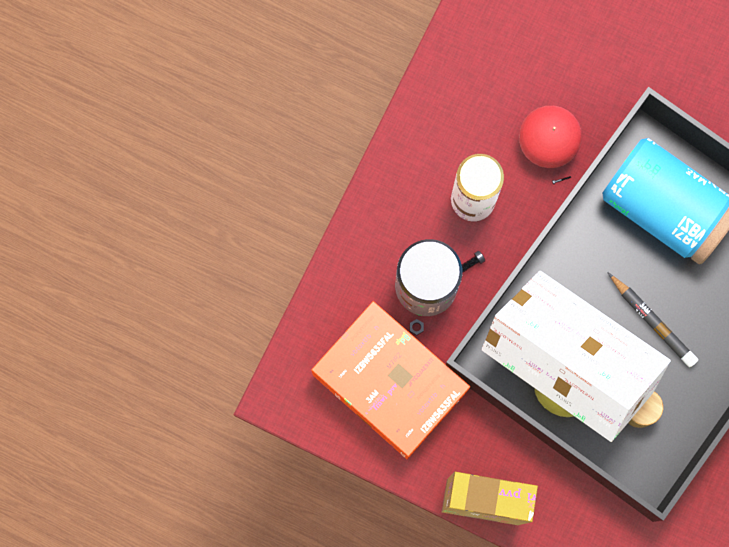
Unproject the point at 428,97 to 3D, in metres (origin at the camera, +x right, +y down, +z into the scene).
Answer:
(0.077, -0.213, 2.126)

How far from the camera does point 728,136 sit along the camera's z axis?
211.8cm

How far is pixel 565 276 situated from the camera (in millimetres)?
2087

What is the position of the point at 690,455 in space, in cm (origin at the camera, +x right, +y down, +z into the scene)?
(38.1, 21.2, 205.4)

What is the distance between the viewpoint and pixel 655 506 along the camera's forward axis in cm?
204.4

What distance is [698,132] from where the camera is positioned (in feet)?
6.75

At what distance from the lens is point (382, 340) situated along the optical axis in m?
2.01

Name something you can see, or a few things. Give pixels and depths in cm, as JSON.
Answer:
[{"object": "marker", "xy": [655, 323], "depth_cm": 206.4}, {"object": "can", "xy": [428, 277], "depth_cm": 197.9}]

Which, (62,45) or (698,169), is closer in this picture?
(698,169)

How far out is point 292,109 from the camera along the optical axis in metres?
2.87

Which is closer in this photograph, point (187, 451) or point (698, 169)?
point (698, 169)

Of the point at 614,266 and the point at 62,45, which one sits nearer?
the point at 614,266

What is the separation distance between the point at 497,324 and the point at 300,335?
264 millimetres

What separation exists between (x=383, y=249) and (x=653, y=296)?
324mm

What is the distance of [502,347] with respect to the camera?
76.87 inches

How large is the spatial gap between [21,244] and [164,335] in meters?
0.28

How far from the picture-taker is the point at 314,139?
2.86 m

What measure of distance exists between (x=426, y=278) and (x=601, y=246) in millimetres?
243
